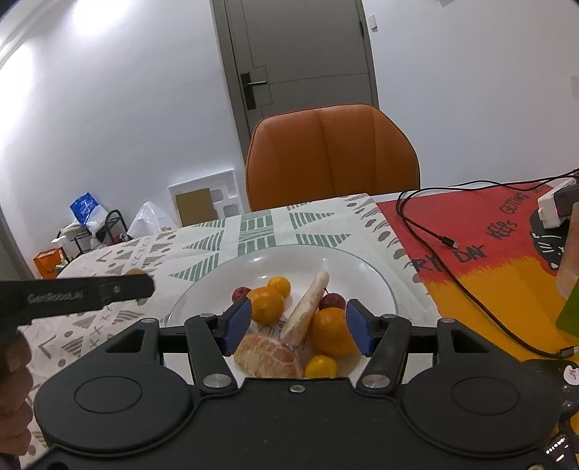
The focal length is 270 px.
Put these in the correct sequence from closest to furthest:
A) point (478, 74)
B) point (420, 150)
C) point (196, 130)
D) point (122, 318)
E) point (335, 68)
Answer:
1. point (122, 318)
2. point (478, 74)
3. point (420, 150)
4. point (335, 68)
5. point (196, 130)

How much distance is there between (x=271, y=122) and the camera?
0.69m

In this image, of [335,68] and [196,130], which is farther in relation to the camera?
[196,130]

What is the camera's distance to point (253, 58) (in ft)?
4.30

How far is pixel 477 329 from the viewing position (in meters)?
0.20

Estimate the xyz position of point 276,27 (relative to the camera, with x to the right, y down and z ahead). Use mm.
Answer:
(-125, -1244, 1225)

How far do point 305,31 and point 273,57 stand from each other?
25.7 cm

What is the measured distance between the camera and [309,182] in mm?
716

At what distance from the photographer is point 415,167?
679 millimetres

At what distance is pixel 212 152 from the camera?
1573 millimetres

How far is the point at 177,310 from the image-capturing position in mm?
241

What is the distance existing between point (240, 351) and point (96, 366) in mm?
174

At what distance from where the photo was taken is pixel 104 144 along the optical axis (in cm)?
142.8

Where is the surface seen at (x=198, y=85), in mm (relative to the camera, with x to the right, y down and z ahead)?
(-600, -924, 1355)

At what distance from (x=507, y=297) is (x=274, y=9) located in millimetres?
1743

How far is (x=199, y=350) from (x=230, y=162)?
167.5 cm

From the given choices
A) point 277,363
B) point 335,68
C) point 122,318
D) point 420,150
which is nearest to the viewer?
point 277,363

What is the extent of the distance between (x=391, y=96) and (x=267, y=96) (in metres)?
0.72

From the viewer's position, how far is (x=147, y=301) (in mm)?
308

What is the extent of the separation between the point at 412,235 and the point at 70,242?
2.37 metres

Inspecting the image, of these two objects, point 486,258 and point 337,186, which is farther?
point 337,186

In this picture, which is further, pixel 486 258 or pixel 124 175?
pixel 124 175

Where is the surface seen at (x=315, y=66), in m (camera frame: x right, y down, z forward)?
(0.103, -1.023, 1.365)
